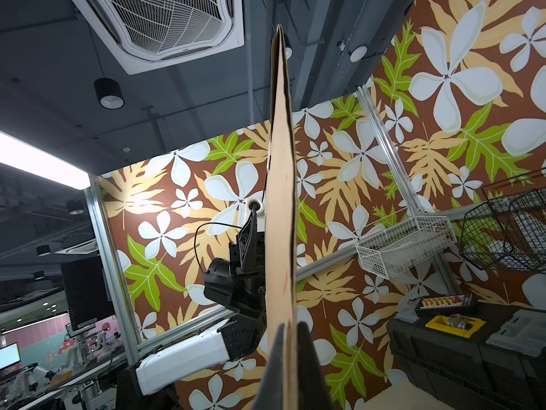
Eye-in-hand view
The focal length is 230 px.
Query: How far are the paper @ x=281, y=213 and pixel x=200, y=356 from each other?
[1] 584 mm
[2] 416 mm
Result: 2
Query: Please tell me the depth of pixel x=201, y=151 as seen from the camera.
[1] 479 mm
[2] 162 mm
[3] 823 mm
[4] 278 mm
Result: 3
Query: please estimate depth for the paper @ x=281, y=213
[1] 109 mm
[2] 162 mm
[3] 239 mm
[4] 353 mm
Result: 1
